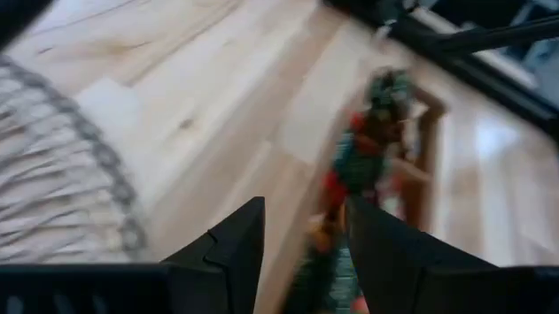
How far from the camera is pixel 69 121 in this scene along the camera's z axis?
18.9cm

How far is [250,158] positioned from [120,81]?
11.9cm

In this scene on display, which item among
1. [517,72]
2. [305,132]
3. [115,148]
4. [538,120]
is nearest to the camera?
[115,148]

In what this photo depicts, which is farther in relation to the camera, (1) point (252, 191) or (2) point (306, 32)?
(2) point (306, 32)

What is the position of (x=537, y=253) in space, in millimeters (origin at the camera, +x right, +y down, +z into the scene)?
(259, 97, 282)

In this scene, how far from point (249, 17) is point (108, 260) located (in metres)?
0.293

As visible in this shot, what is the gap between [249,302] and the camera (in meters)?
0.078

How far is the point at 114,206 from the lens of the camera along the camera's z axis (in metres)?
0.169

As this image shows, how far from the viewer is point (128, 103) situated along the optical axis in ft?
0.710

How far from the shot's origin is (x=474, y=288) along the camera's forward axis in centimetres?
4.4

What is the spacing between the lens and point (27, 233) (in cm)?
14.8

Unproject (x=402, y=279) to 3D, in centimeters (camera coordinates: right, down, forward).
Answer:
(2.8, 2.8, 6.5)

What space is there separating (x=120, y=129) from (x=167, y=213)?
72 mm

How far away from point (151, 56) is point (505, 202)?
39.2 cm

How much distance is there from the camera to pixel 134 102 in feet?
0.718

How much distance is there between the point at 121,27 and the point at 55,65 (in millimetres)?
70

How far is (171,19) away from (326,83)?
0.563 feet

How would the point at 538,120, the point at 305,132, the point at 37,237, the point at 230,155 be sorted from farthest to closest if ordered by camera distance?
the point at 538,120 → the point at 305,132 → the point at 230,155 → the point at 37,237

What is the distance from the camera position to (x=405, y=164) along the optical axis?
0.690 ft

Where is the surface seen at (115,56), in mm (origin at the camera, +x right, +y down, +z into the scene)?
(-135, -84, 237)

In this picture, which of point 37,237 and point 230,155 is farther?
point 230,155

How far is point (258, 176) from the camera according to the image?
0.220 metres
